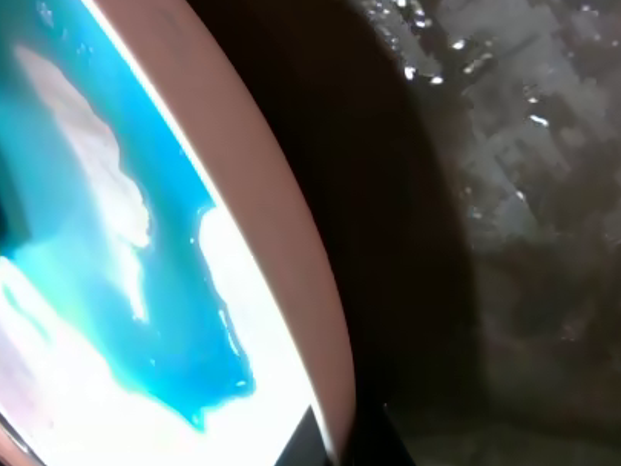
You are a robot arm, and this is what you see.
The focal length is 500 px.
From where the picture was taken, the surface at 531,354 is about 2.6 in away.
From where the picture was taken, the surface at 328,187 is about 3.0 in away.
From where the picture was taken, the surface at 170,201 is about 3.8 in away.
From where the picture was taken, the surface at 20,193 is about 5.5 in away.
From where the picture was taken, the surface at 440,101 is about 2.4 in away.
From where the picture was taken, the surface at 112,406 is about 6.6 in away.
